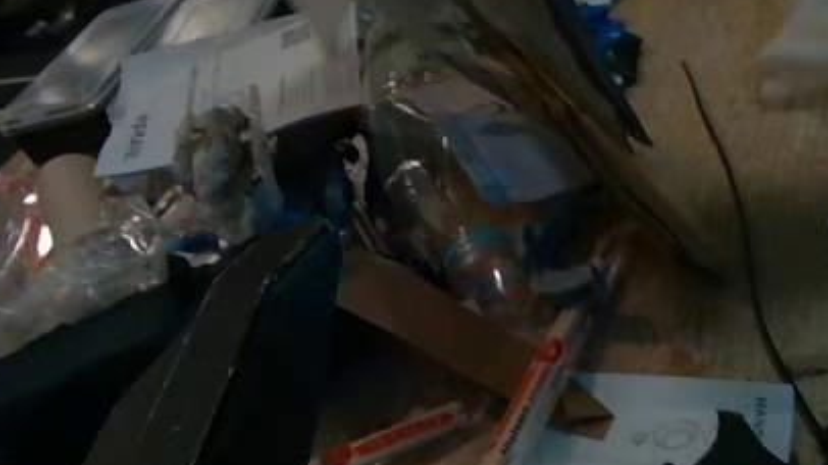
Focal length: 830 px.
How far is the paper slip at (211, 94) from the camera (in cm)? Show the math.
Physical size ~ 13.5 cm
Edges: (113, 120), (358, 57)
Size in the image = sqrt((358 - 113)**2 + (120 - 57)**2) = 253 px
Depth = focal length * physical size / size in the image = 830 * 13.5 / 253 = 44.3 cm
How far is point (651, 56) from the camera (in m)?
0.427
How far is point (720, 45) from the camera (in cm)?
41.4
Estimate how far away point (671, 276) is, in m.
0.304
